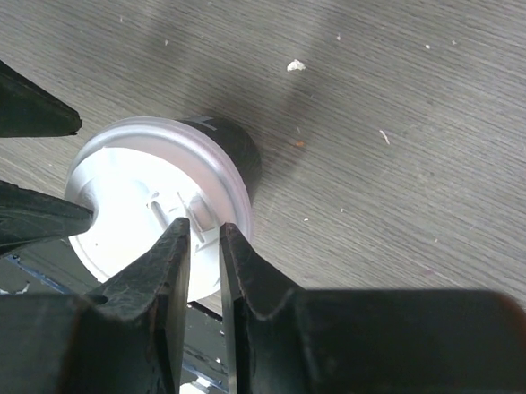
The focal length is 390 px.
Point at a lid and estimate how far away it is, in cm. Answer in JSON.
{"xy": [153, 174], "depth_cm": 14.7}
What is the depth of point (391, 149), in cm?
22.2
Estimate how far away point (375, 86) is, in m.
0.214
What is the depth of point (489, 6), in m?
0.186
